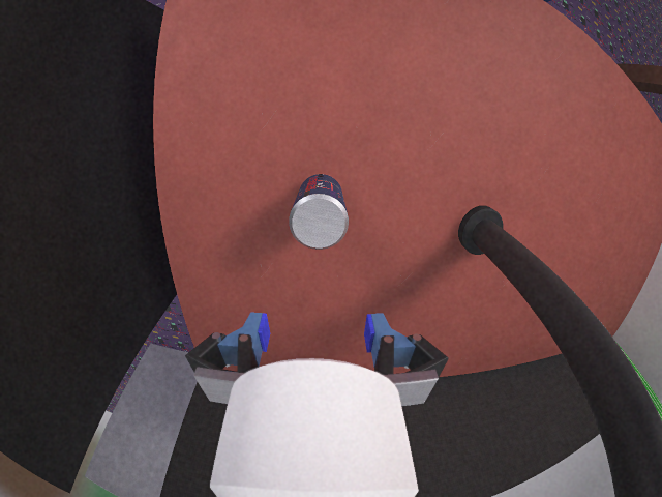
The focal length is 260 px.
Question: Need the closer of pixel <81, 358> and the can located at <319, 213> to the camera.
Answer: can located at <319, 213>

Question: Tell which is farther away: pixel <224, 133> or pixel <293, 44>.
Answer: pixel <224, 133>

Question: What's the distance to pixel <158, 142> from the camera position? Use cm.
Answer: 33.4

